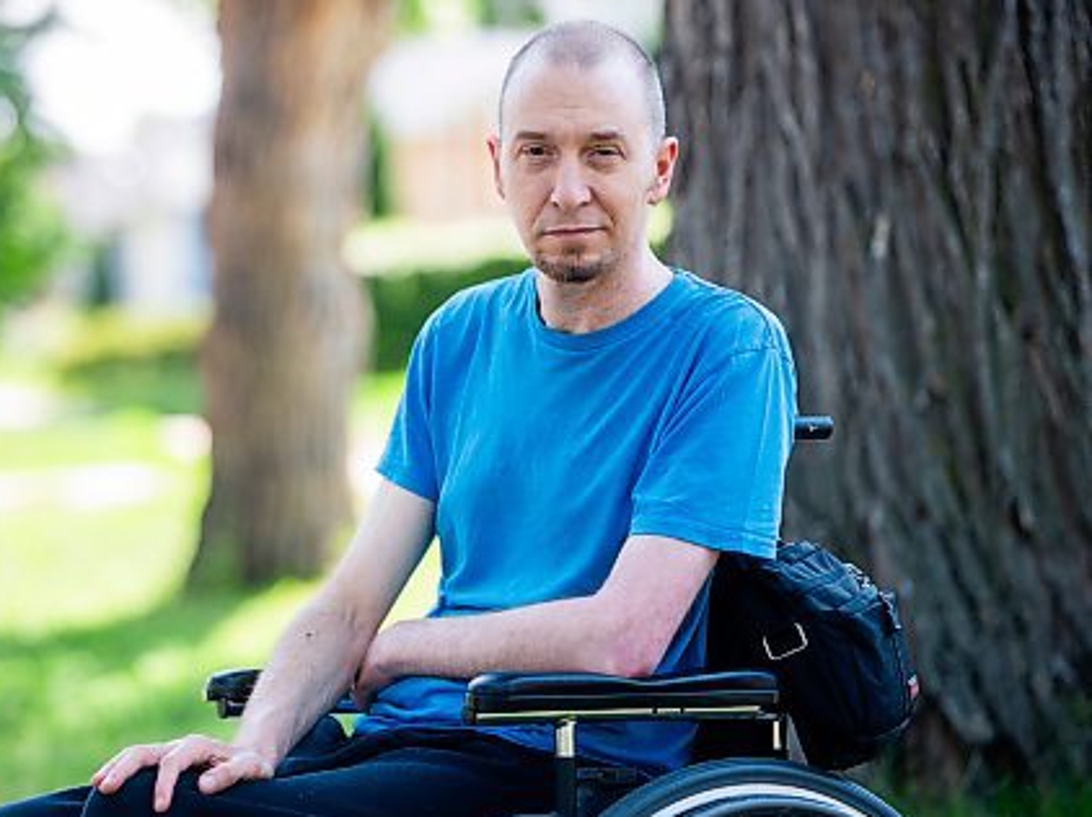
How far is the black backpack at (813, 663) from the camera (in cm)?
301.8
